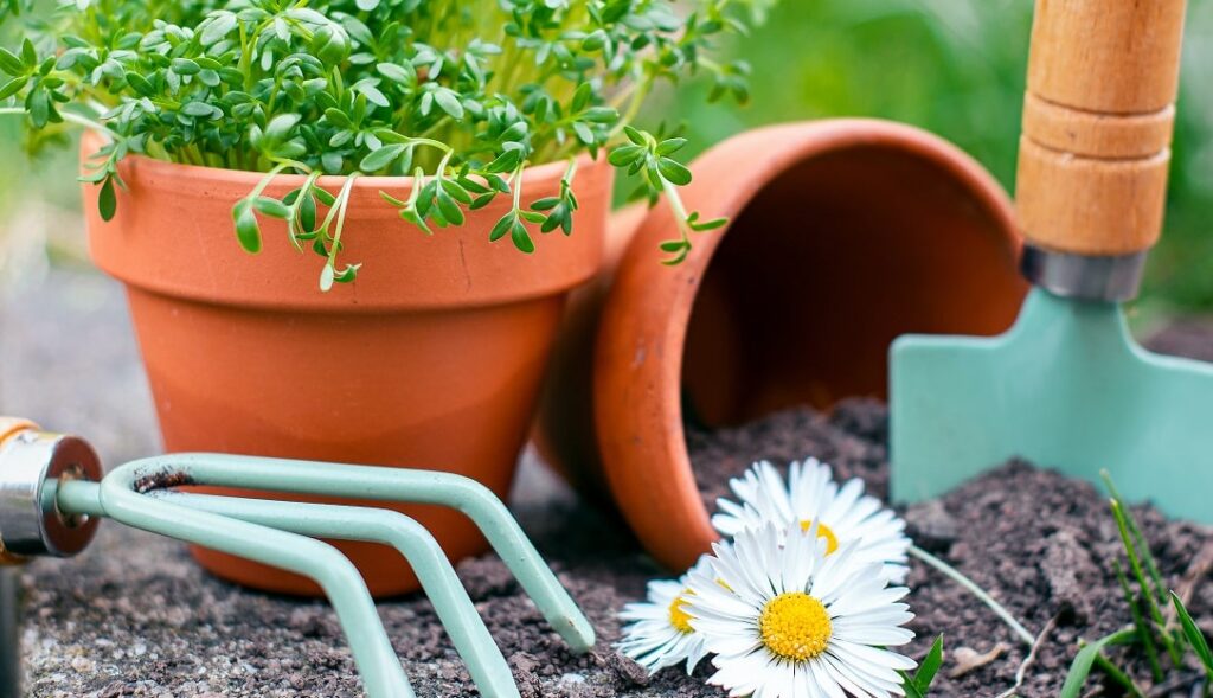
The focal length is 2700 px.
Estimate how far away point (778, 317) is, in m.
0.593
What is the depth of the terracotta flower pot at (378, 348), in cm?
51.1
